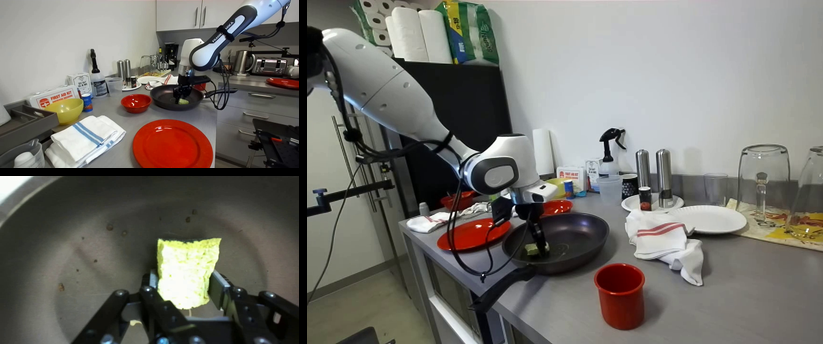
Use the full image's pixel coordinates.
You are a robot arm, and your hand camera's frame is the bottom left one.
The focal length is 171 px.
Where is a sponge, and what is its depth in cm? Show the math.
Location: (188, 269)
Edge pixels: (188, 241), (190, 309)
Size in the image = sqrt((190 - 188)^2 + (309 - 241)^2) = 68 px
Physical size: about 6.0 cm
Distance = focal length * physical size / size in the image = 171 * 6.0 / 68 = 15.1 cm
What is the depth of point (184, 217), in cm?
14.8
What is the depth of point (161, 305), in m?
0.100
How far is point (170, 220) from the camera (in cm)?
14.8
